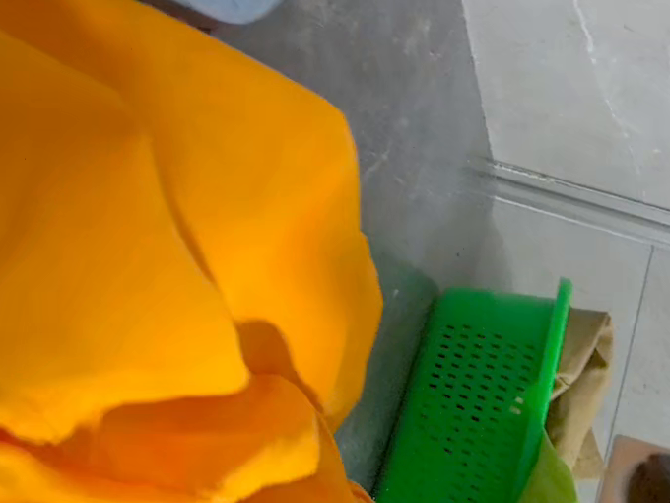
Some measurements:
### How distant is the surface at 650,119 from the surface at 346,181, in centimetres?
roughly 47.7 centimetres

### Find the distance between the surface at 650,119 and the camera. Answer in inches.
roughly 20.8 inches

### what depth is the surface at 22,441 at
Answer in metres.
roughly 0.093 metres

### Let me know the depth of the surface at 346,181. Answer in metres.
roughly 0.131 metres

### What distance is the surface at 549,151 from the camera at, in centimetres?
roughly 68.3 centimetres

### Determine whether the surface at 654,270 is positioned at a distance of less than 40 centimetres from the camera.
no

